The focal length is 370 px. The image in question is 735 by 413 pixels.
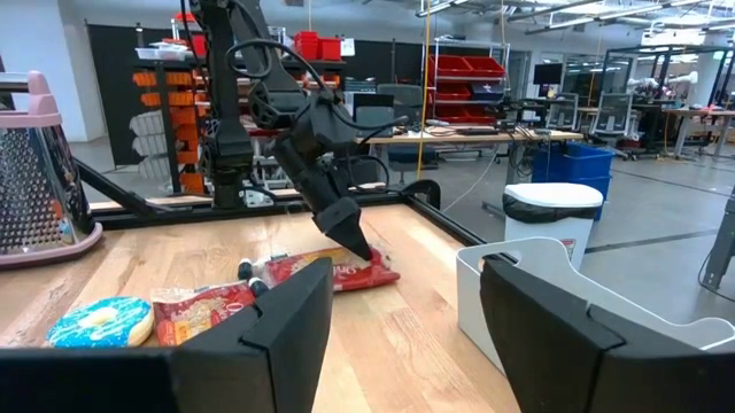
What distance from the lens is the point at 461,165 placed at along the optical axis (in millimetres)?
4545

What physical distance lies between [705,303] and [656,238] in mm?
875

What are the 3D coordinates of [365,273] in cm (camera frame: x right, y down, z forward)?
(-0.5, 8.1, 47.6)

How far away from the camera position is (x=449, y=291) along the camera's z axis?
0.464 metres

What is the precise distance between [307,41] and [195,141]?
99.3 cm

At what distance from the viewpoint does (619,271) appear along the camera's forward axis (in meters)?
2.170

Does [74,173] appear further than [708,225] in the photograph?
No

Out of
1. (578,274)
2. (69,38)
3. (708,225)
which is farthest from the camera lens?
(69,38)

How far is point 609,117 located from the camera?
15.876 ft

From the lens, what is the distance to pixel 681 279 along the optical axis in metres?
2.089

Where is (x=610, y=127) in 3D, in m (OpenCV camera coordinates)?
(3.139, -1.076, 4.851)

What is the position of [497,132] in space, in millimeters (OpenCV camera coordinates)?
(898, -546, 2624)

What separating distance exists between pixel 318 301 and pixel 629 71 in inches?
239.60

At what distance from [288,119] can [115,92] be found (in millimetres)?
3736

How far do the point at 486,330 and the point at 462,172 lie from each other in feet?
13.264

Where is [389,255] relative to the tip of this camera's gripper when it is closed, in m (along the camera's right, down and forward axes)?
(0.019, 0.049, 0.452)

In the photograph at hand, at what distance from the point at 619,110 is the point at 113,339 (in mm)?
5772

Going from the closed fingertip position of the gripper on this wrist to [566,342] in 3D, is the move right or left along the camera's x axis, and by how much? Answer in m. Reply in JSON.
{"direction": "right", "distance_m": 0.025}

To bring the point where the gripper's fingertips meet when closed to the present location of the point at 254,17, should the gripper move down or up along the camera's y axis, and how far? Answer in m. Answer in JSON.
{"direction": "up", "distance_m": 0.285}

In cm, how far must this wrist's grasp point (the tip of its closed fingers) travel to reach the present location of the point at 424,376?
25.7

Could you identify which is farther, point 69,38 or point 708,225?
point 69,38

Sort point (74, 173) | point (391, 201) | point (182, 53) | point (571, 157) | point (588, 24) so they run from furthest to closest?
1. point (588, 24)
2. point (571, 157)
3. point (182, 53)
4. point (391, 201)
5. point (74, 173)

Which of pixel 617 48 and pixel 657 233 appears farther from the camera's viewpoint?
pixel 617 48

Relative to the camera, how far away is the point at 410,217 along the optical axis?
0.719 metres

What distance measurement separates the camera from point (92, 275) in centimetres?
48.9

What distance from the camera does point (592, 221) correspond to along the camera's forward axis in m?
1.691

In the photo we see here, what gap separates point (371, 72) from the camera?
13.855ft
